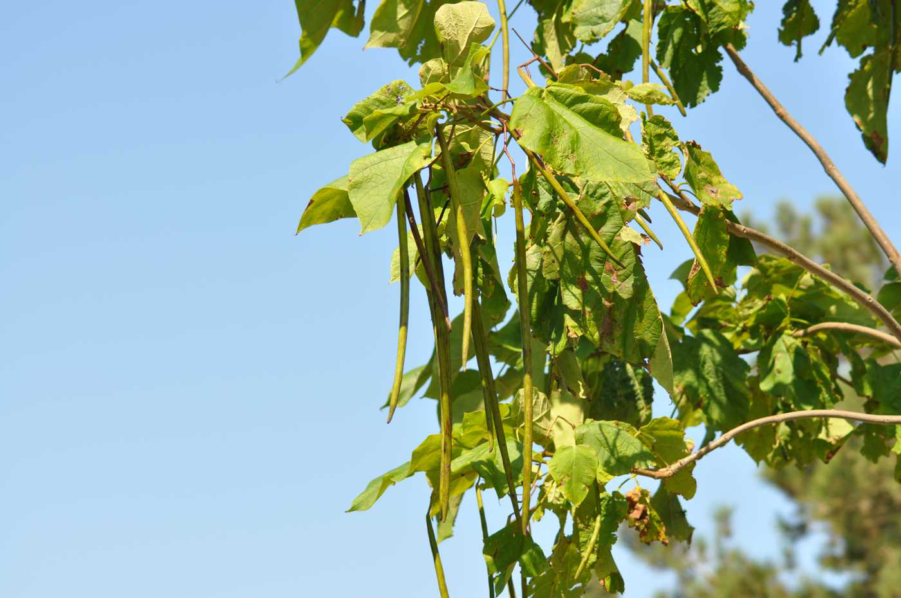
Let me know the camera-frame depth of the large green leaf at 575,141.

116.4 centimeters

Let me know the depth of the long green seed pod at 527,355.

115.9 centimeters

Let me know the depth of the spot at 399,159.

116.3 centimeters

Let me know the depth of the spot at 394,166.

115.5 centimeters

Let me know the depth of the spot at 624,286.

136.0 centimeters

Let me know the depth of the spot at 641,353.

138.4 centimeters

